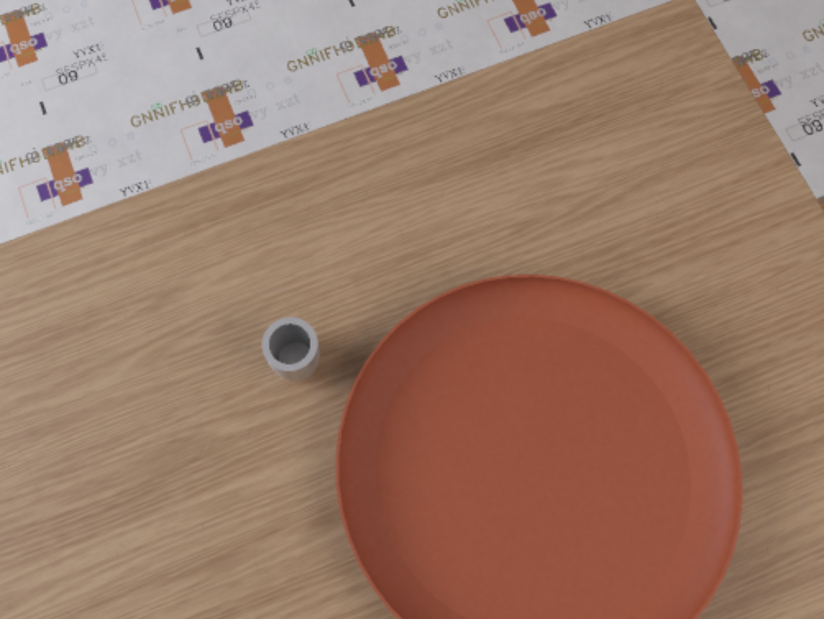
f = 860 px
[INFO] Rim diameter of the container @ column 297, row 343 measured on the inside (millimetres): 24 mm
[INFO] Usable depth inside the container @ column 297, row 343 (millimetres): 36 mm
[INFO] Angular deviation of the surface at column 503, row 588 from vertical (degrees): 90 degrees
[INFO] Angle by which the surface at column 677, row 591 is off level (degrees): 26 degrees
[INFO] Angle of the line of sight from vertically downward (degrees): 17 degrees
